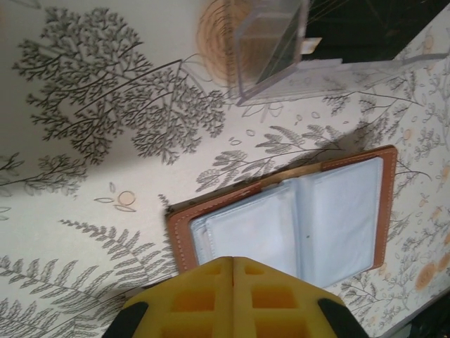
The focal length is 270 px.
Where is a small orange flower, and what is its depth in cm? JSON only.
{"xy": [427, 272], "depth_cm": 32.8}
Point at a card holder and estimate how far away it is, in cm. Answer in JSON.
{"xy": [190, 210], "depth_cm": 14.2}
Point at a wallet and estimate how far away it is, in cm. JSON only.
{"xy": [313, 221], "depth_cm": 17.7}
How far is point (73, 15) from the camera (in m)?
0.100
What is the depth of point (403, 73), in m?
0.198
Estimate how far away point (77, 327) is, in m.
0.135
